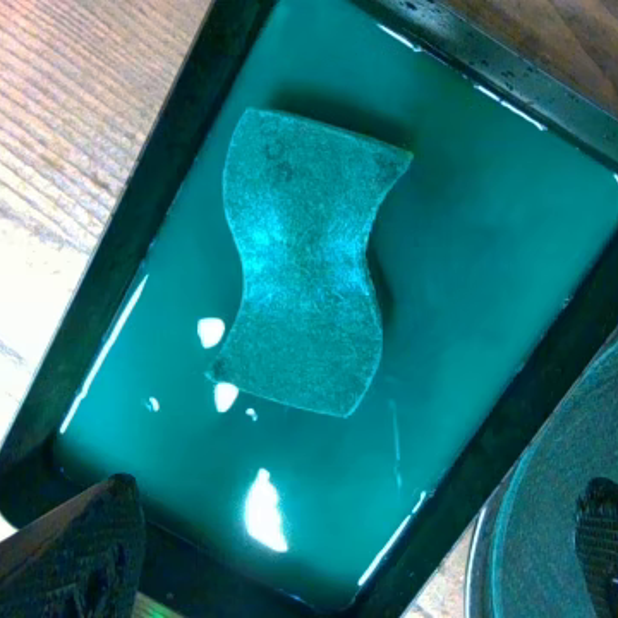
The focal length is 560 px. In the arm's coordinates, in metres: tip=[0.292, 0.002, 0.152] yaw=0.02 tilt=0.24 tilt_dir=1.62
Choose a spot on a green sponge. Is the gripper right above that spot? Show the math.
Green sponge: pixel (311, 174)
Spot straight below the gripper: (359, 319)
Gap right in the image ~ -0.019 m
Gap up in the image ~ 0.057 m
Image right, in the arm's axes = (cos(yaw), sin(yaw)) = (cos(0.02), sin(0.02)) = (1.000, 0.020)
Image up, in the arm's axes = (-sin(yaw), cos(yaw)) = (-0.020, 1.000)
Move = gap right * image right + gap up * image up = -0.019 * (1.000, 0.020) + 0.057 * (-0.020, 1.000) = (-0.020, 0.057) m
New position = tip + move = (0.292, 0.002) + (-0.020, 0.057) = (0.272, 0.059) m
Length of the move = sqrt((-0.020)**2 + 0.057**2) = 0.060 m
Lined up (within 0.02 m)? 0.060 >= 0.02, so no
